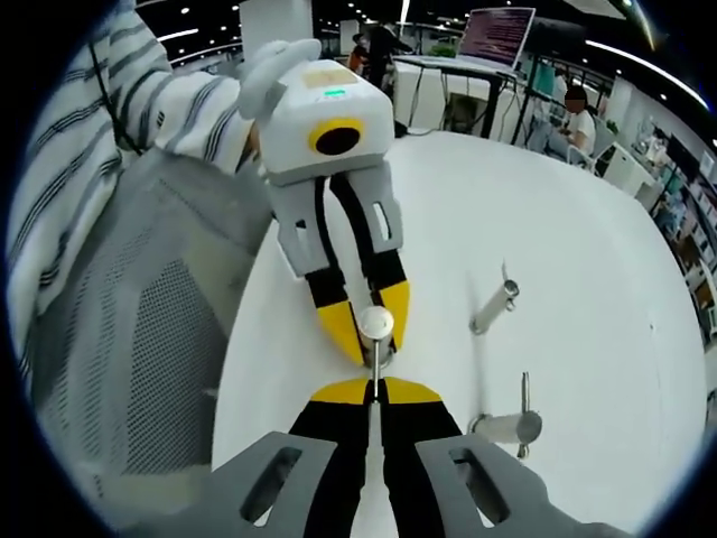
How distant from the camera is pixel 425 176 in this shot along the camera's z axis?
0.323 m

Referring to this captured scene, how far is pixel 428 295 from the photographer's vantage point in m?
0.209

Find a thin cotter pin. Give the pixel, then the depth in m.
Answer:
[376, 361], 0.124 m

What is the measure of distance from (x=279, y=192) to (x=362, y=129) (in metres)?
0.067

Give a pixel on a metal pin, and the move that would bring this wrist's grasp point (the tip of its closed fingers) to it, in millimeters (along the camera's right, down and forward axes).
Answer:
(376,325), offset (0, -34, -1)

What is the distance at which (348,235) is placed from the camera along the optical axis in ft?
0.823

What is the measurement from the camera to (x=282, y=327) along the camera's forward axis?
0.190 meters

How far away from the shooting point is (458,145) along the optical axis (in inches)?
15.88

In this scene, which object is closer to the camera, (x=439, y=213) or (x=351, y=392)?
(x=351, y=392)

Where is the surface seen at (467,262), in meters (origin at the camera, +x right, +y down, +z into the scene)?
(0.101, -0.012, 0.230)

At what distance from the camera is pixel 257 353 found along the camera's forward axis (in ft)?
0.574

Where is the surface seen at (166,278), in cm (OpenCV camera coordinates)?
(-18.5, 0.4, 15.8)

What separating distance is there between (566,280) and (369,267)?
24.8 centimetres

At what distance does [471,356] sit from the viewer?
0.174 meters

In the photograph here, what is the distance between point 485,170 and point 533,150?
1728mm

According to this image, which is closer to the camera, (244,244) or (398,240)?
(398,240)

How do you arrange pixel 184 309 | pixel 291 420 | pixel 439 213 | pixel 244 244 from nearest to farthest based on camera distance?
1. pixel 291 420
2. pixel 184 309
3. pixel 244 244
4. pixel 439 213

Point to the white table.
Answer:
[583,280]

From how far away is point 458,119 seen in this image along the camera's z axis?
5.648 ft

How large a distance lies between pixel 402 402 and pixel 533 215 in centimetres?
33.1
